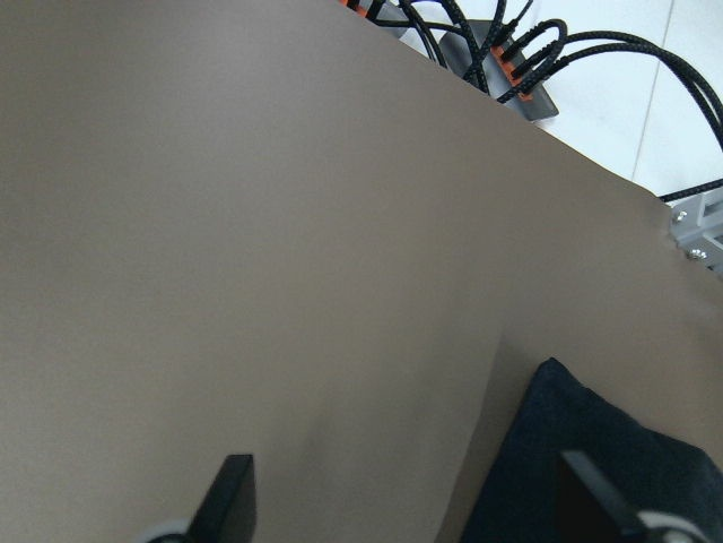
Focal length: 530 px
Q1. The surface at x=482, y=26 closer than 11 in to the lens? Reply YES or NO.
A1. NO

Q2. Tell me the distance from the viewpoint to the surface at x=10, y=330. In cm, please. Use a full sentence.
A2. Measured from the camera, the surface at x=10, y=330 is 20.8 cm away.

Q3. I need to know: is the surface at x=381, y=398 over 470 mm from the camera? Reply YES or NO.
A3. NO

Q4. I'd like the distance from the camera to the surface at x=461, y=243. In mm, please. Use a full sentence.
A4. Seen from the camera, the surface at x=461, y=243 lies at a depth of 292 mm.

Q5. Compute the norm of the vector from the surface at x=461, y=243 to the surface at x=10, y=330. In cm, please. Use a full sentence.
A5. In the real scene, the surface at x=461, y=243 and the surface at x=10, y=330 are separated by 21.6 cm, point to point.

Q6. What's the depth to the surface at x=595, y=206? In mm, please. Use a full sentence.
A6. The surface at x=595, y=206 sits 332 mm from the camera.

